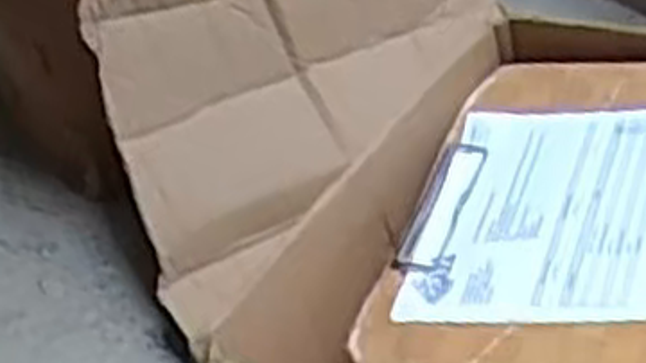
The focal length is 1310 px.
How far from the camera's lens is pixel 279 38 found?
963 mm

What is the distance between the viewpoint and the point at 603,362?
0.568m

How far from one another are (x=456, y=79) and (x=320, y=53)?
0.226 m

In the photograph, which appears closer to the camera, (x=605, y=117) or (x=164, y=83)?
(x=605, y=117)

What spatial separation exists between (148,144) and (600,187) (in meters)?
0.355

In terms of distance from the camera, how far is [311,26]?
967mm

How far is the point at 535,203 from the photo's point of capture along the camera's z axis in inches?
26.13

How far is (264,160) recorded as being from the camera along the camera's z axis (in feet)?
3.050

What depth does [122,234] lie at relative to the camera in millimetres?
1007

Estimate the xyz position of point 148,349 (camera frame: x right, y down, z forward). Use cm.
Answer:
(-11.8, 11.4, 90.9)

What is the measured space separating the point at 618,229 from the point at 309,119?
0.362 m

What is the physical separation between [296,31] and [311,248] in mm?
354

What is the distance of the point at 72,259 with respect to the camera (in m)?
1.001

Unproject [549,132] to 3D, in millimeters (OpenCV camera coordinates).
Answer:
(124, -27, 712)

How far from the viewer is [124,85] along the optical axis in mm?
913

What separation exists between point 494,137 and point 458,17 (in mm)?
306

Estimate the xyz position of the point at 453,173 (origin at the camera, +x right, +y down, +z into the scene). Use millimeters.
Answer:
(71, -5, 720)

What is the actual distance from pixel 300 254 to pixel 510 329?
0.108 meters

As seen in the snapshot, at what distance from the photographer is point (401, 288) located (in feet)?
2.156
